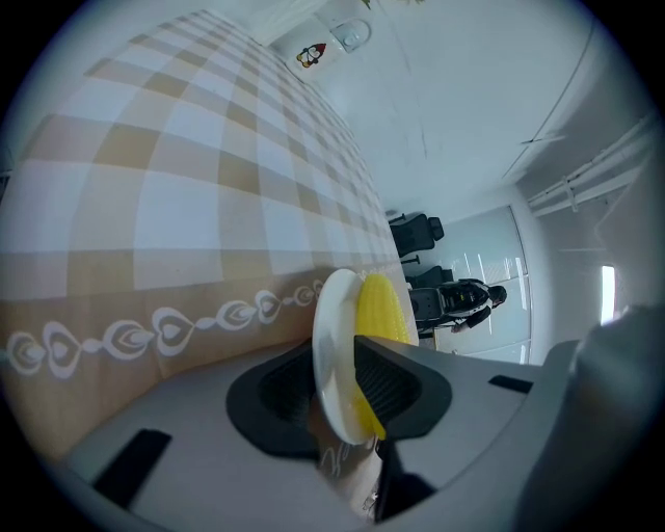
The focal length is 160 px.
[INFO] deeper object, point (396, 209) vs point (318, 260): point (396, 209)
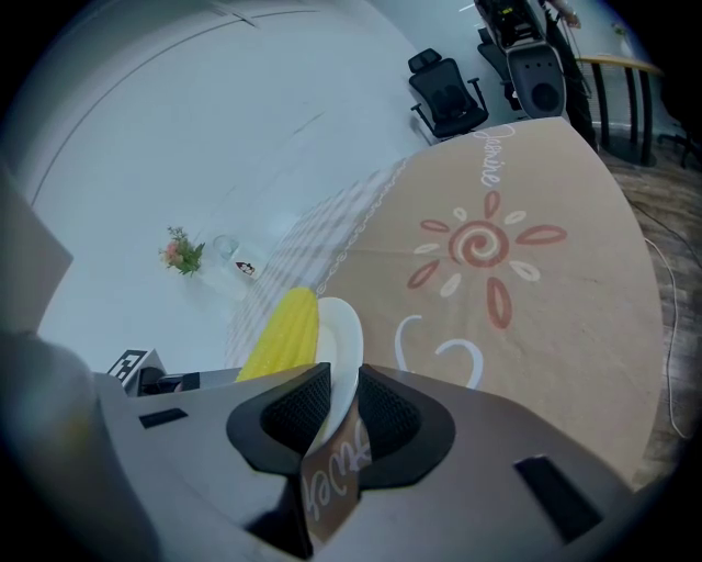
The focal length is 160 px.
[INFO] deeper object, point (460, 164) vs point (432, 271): point (460, 164)
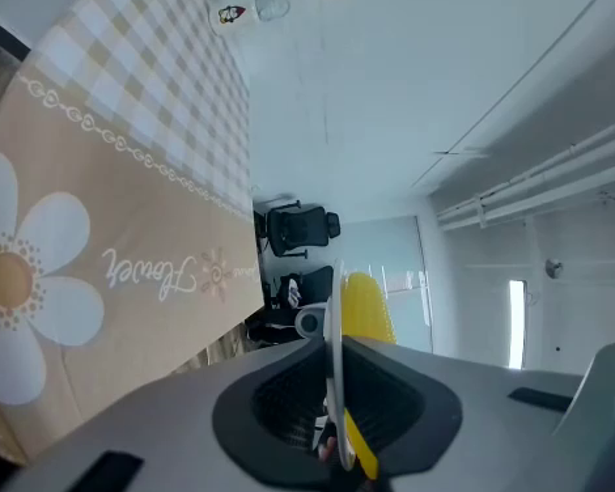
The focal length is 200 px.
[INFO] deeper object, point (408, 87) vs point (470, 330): point (470, 330)
